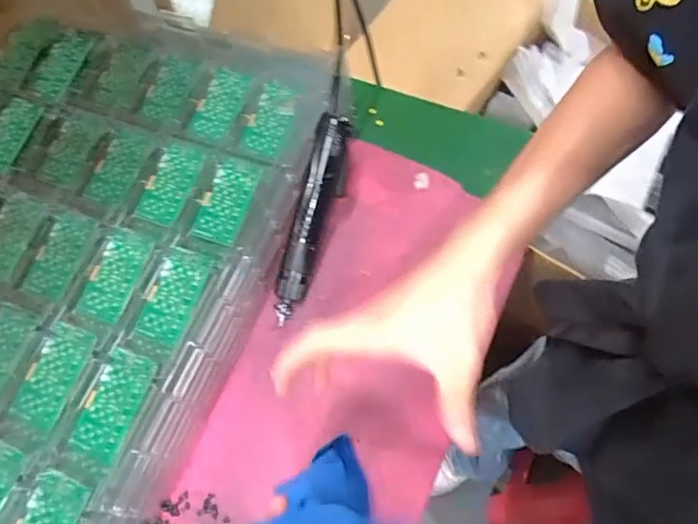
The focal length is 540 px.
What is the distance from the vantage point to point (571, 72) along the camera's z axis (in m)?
1.024

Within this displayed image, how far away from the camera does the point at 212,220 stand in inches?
22.05

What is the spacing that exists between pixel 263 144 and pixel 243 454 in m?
0.327

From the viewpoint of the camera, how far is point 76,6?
723 millimetres

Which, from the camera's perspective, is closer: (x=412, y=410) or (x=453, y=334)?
(x=453, y=334)

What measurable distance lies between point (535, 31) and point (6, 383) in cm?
106.6

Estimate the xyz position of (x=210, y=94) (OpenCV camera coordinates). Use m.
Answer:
(-0.163, -0.197, 0.624)

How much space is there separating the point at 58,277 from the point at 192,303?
0.153 meters

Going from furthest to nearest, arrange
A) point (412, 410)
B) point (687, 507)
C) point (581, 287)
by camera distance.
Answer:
point (412, 410), point (581, 287), point (687, 507)

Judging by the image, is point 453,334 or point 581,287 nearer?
point 453,334

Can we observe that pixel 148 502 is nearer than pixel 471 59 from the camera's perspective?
Yes

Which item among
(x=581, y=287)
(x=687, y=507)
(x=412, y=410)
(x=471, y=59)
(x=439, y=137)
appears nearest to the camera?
(x=687, y=507)

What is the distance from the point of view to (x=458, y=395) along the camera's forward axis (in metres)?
0.327

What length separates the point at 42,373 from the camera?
1.631ft

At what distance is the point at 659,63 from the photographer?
0.330 metres

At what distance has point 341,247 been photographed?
0.604m

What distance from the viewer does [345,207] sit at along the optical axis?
622mm

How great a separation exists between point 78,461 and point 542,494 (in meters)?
0.852

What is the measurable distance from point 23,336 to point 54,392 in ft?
0.223

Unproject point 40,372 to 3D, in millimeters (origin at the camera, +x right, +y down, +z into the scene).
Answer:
(-295, 105, 498)

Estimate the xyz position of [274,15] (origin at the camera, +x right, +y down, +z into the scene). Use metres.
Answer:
(-0.182, -0.596, 1.295)

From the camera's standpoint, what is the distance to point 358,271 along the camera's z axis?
592 mm

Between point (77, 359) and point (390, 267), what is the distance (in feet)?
1.079
